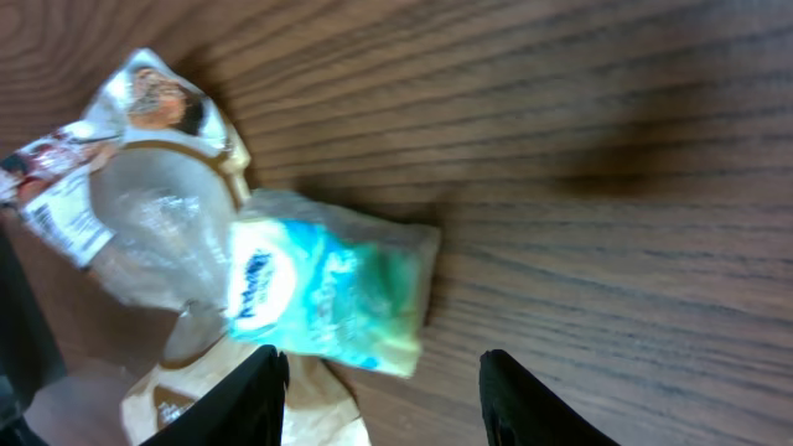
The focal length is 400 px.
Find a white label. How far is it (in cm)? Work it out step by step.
Position in the image: (62, 221)
Edges: (51, 186), (99, 249)
Size in the image = √((99 - 51)² + (249 - 186)²) = 79 px
Real size ≈ 3.8 cm
Depth = focal length · real size / size in the image = 400 · 3.8 / 79 = 19.2 cm
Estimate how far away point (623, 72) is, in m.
0.105
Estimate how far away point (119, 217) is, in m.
0.179
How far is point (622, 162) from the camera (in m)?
0.112
